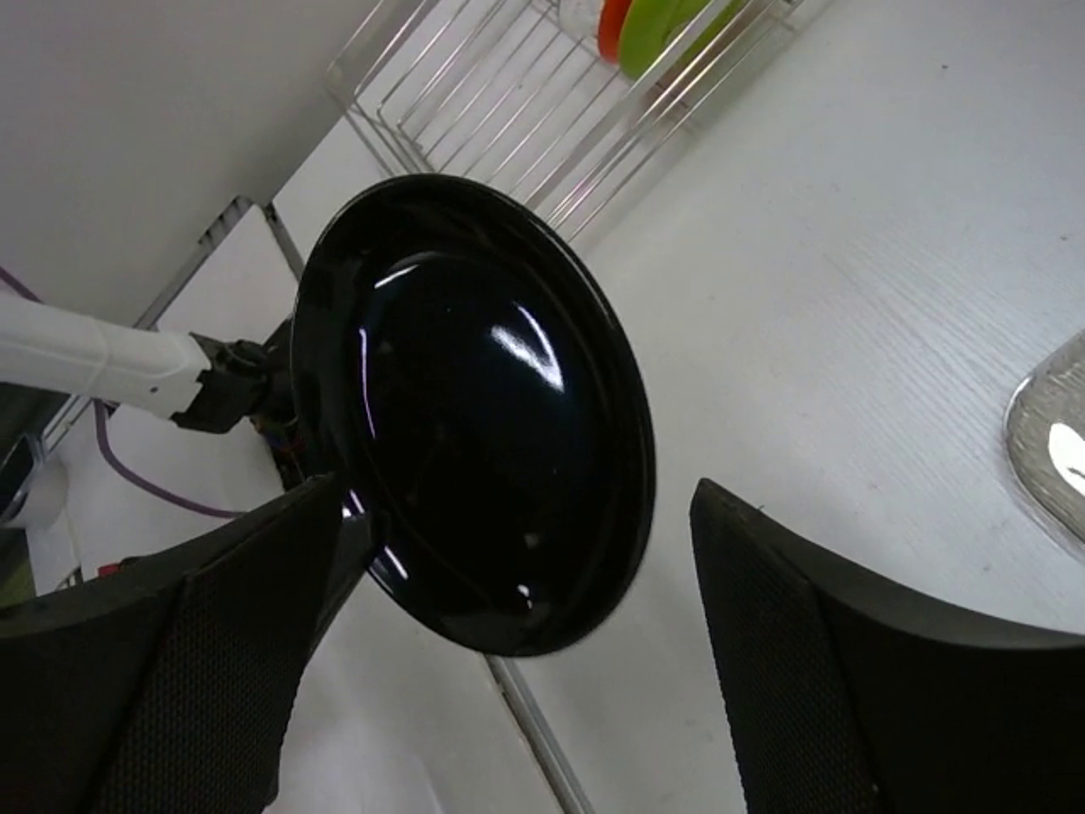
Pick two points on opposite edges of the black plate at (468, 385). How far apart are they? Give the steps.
Real span ≈ 14.3 cm
Edge pixels: (370, 188), (584, 633)
Span in pixels = √((584 - 370)² + (633 - 188)²) = 494 px
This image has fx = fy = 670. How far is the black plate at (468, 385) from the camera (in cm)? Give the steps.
Distance = focal length × real span / span in pixels = 670 × 14.3 / 494 = 19.4 cm
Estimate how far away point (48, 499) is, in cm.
91.7
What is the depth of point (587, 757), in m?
0.49
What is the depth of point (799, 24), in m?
0.53
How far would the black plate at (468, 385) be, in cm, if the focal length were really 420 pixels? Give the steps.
Distance = focal length × real span / span in pixels = 420 × 14.3 / 494 = 12.2 cm
